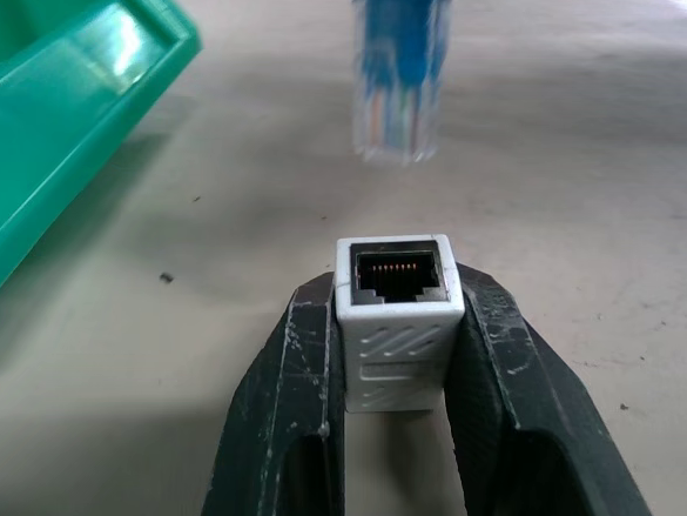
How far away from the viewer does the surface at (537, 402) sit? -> Approx. 60 millimetres.
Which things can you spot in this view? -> A white network coupler, black gripper fingers, a blue cable with a clear plug, and part of a green plastic container on a pale surface.
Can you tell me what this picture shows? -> Two black gripper fingers hold a white network coupler with its socket facing a blurry clear plug on a blue cable, while part of a green plastic container shows at the upper left.
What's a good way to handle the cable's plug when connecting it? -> Line it up squarely with the socket and push it in gently without forcing it.
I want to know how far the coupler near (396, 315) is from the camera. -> Approx. 75 millimetres.
